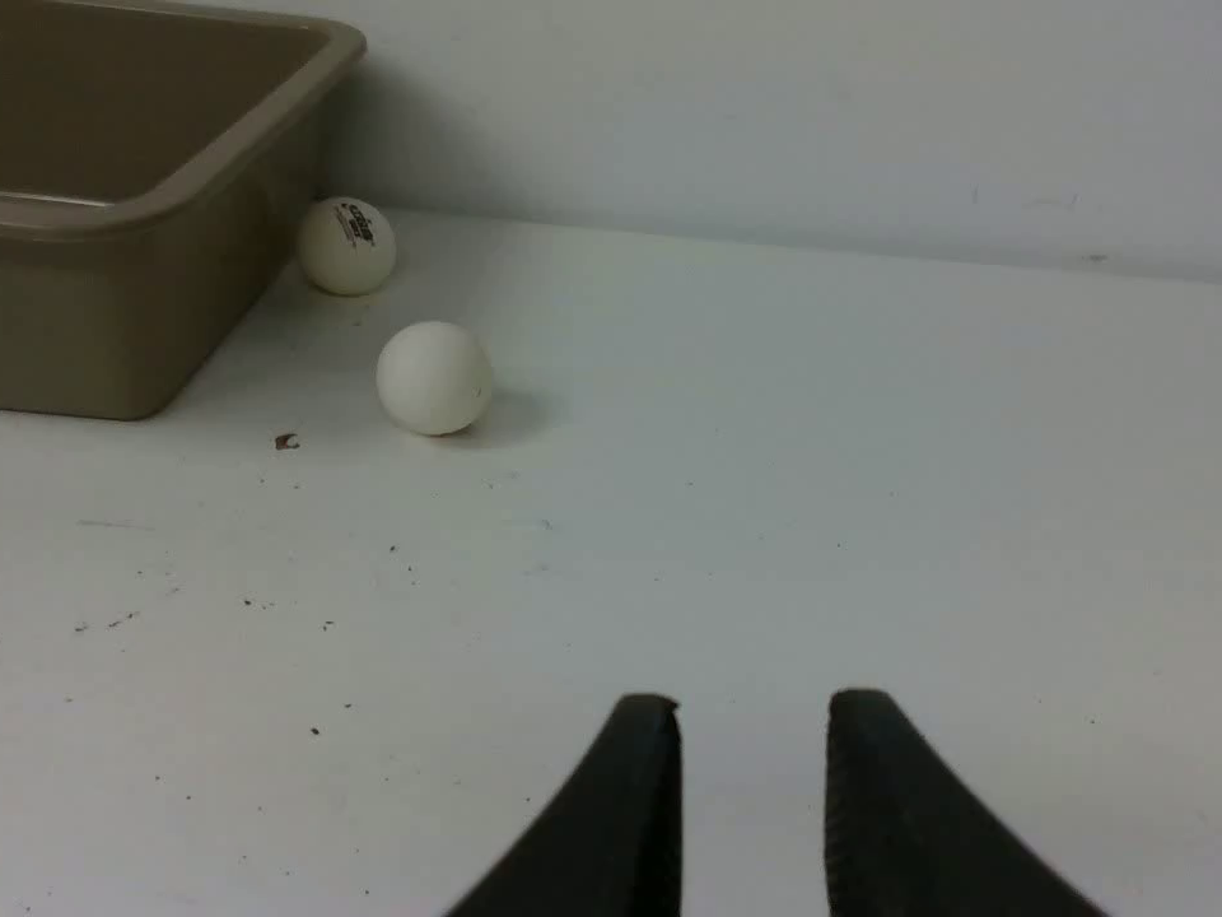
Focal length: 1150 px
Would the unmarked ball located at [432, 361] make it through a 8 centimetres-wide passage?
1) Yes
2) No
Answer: 1)
